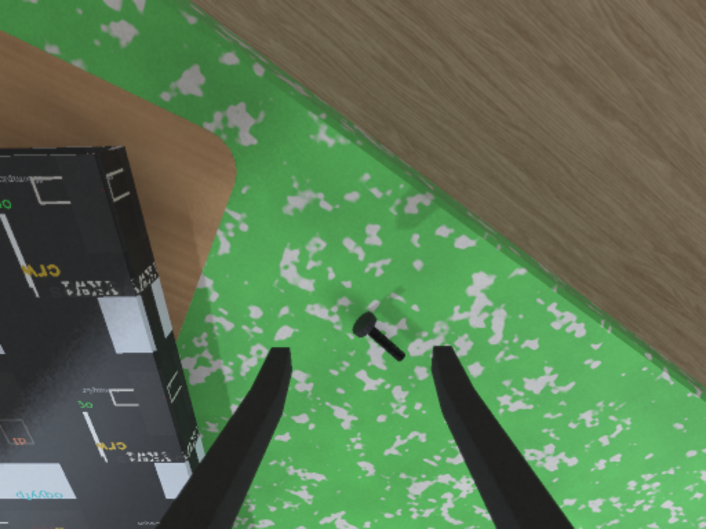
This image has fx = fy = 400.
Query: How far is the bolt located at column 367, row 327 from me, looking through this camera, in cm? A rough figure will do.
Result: Roughly 14 cm
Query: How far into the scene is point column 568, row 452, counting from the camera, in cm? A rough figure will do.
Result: Roughly 17 cm
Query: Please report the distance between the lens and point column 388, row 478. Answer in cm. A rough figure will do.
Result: Roughly 18 cm
